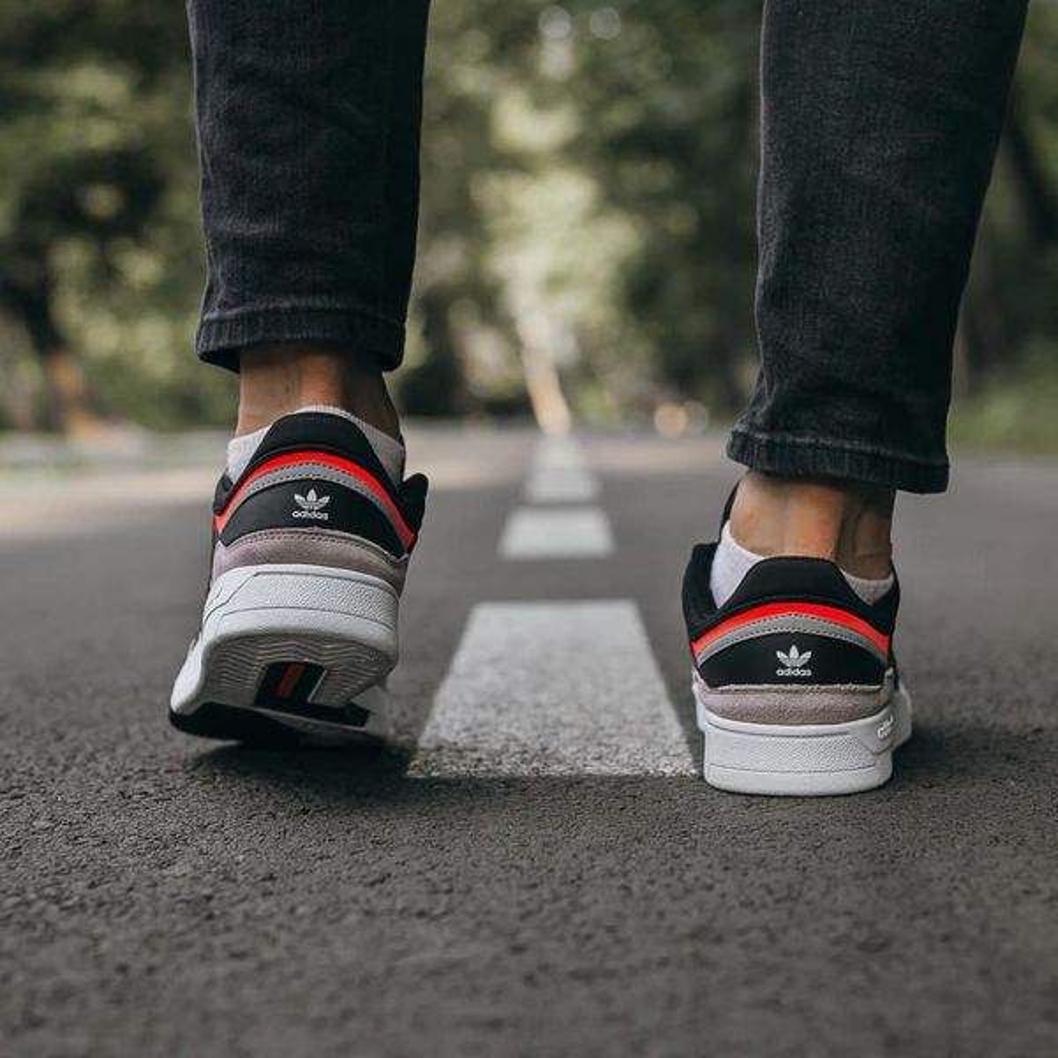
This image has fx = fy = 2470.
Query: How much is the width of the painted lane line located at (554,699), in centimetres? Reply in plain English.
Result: Measured across, the painted lane line located at (554,699) comes to 13.1 centimetres.
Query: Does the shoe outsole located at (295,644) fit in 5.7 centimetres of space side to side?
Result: nope
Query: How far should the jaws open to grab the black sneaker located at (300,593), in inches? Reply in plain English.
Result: In reality, the black sneaker located at (300,593) is 3.4 inches wide.
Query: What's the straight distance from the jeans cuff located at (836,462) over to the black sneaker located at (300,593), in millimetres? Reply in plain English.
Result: A straight line from the jeans cuff located at (836,462) to the black sneaker located at (300,593) would be 251 millimetres long.
